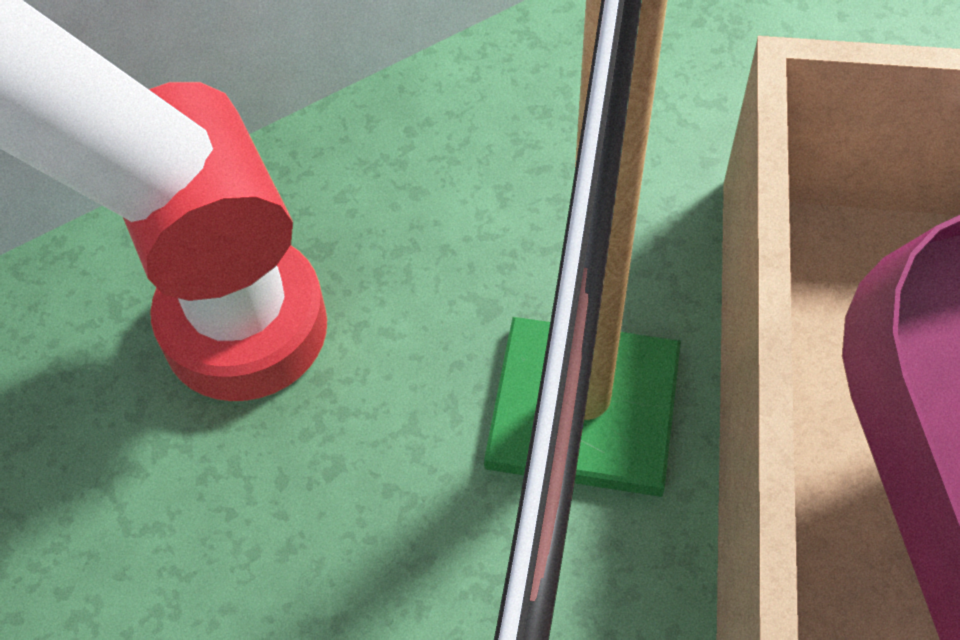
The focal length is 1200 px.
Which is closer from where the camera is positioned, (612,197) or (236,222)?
(612,197)

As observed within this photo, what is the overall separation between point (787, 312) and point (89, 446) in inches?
14.39

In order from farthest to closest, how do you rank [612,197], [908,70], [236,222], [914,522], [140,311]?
1. [140,311]
2. [908,70]
3. [236,222]
4. [914,522]
5. [612,197]

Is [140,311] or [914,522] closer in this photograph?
[914,522]

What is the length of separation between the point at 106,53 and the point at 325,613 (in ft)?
1.03

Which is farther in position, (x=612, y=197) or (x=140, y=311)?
(x=140, y=311)

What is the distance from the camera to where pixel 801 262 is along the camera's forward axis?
68.2 centimetres

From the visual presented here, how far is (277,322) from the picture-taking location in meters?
0.63

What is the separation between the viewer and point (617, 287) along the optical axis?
519 mm

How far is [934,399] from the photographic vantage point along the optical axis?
20.14 inches

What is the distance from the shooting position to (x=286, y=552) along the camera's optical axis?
0.60m

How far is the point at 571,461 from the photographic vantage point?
14.33 inches

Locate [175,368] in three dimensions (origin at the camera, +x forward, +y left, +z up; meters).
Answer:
(0.638, 0.162, -0.026)

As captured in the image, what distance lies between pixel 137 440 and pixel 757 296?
330 millimetres

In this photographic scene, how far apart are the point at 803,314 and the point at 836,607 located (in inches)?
6.54

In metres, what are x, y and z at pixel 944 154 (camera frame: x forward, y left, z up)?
(0.654, -0.253, 0.090)

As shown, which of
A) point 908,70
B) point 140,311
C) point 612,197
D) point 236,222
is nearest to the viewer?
point 612,197

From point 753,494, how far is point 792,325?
18.5cm

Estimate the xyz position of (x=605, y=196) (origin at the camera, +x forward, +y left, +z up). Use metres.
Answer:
(0.370, -0.039, 0.038)

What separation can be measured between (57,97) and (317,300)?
0.21 metres

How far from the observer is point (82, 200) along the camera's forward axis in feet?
2.32

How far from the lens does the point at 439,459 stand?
2.056 feet

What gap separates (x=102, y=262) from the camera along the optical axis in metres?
0.70
